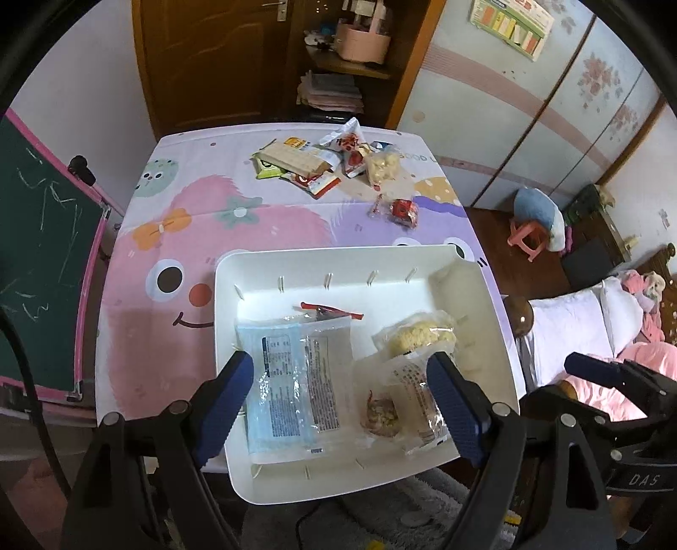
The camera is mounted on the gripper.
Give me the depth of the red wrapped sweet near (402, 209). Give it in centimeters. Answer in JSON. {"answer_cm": 39.3}
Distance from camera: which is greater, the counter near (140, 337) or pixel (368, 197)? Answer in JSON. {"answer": "pixel (368, 197)"}
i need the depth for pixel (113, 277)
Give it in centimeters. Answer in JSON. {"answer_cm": 28.9}
